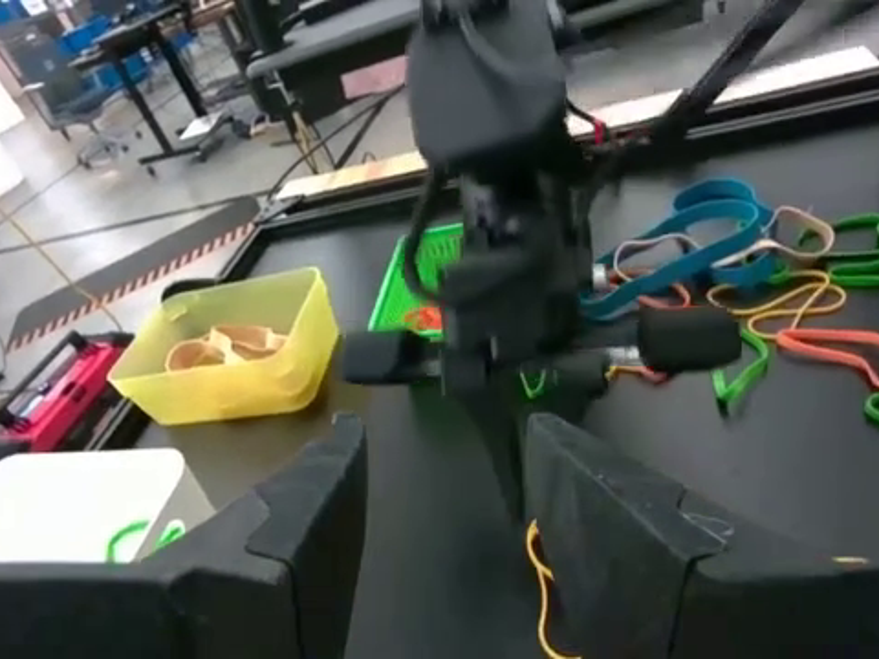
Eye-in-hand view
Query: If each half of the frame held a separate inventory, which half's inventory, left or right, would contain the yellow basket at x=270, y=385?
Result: left
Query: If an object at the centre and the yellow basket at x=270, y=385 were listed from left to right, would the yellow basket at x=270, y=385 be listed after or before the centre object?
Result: before
